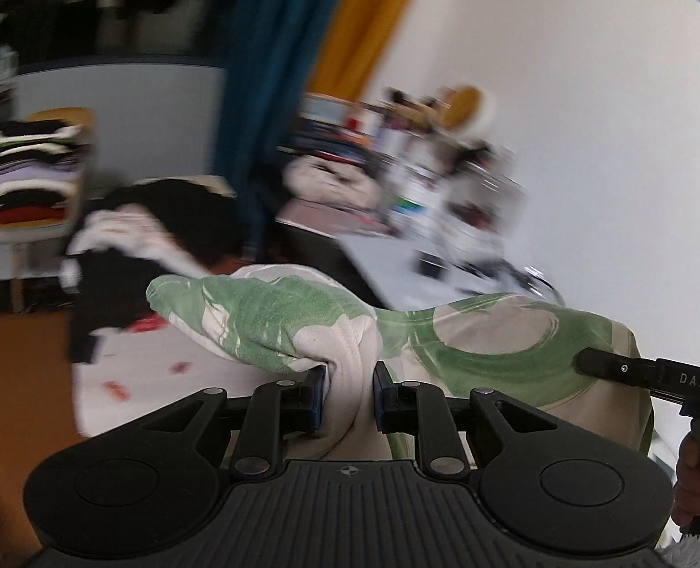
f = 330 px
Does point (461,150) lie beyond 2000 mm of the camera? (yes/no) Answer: No
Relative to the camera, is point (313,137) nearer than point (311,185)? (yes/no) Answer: No
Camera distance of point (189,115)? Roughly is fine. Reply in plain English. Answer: 1707 mm or so.
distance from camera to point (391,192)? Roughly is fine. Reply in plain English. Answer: Maybe 962 mm.
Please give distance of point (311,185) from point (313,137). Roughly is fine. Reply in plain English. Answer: It comes to 301 mm.
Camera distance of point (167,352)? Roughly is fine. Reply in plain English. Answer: About 604 mm from the camera.
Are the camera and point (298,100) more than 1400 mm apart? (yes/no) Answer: No
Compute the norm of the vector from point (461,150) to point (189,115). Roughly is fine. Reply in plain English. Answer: approx 1680 mm
